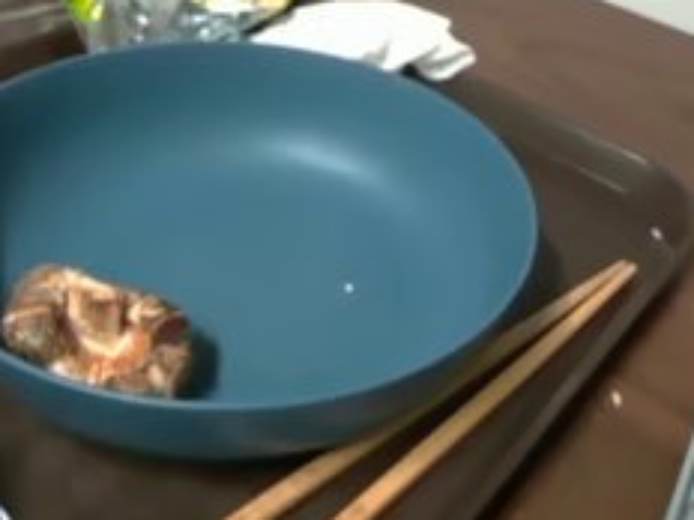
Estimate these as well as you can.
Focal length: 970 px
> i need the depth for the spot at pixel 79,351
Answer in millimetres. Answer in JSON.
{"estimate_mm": 314}
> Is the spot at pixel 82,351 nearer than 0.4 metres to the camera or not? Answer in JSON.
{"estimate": true}
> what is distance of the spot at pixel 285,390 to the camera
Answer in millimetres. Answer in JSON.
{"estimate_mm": 327}
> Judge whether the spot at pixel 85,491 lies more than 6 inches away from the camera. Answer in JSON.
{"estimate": true}
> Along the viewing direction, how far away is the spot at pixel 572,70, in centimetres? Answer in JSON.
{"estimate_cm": 53.8}
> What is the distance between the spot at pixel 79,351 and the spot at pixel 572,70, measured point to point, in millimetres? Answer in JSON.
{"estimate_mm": 334}
